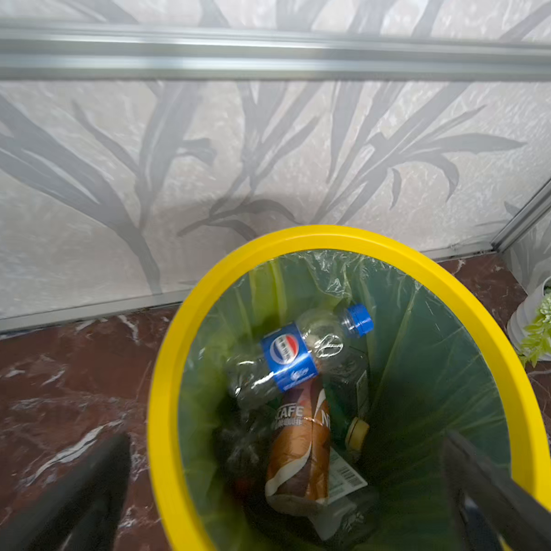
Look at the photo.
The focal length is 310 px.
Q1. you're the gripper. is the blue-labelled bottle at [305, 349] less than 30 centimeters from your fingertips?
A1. yes

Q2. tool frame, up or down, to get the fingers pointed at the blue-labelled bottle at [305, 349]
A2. down

